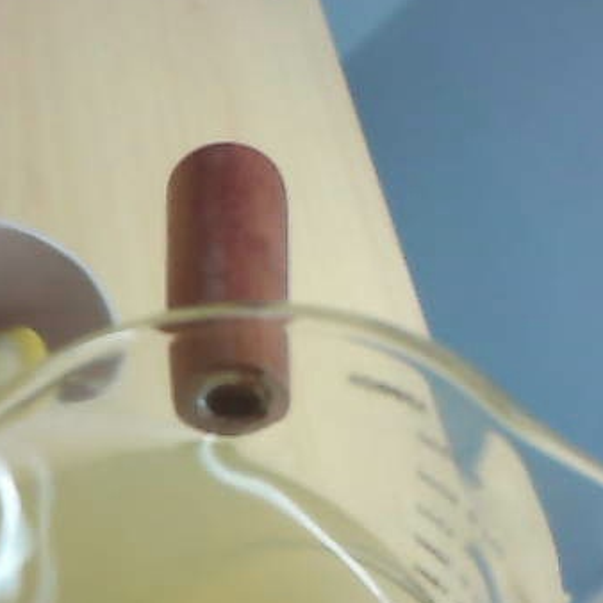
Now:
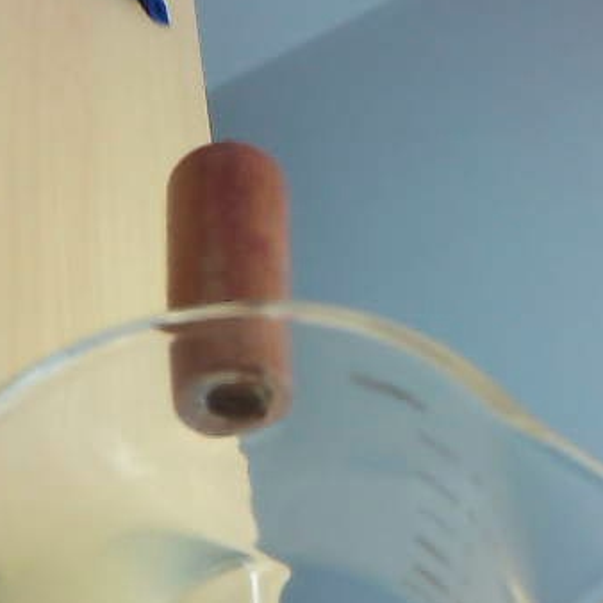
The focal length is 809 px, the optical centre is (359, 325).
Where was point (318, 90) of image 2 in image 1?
[450, 27]
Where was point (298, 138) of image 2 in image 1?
[440, 81]
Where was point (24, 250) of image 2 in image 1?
hidden
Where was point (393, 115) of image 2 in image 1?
[532, 30]
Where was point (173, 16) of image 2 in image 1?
out of view
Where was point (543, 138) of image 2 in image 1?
out of view
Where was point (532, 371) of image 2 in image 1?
out of view
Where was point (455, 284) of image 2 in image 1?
out of view
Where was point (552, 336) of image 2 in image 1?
out of view
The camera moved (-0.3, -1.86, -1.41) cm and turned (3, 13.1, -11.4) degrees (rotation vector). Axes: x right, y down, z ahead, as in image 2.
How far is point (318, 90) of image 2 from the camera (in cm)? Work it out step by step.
Same point in image 1: (450, 27)
Lens distortion: small
Without the rotation = (450, 27) rotated by (-3, -13.1, 11.4) degrees = (317, 81)
Parallax in y = 81 - 90 = -9 px, too small to triangulate
Depth by eye ≈ 247.3 cm
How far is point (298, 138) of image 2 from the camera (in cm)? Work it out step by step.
Same point in image 1: (440, 81)
Lens distortion: small
Without the rotation = (440, 81) rotated by (-3, -13.1, 11.4) degrees = (297, 129)
Parallax in y = 129 - 138 = -9 px, too small to triangulate
Depth by eye ≈ 242.3 cm
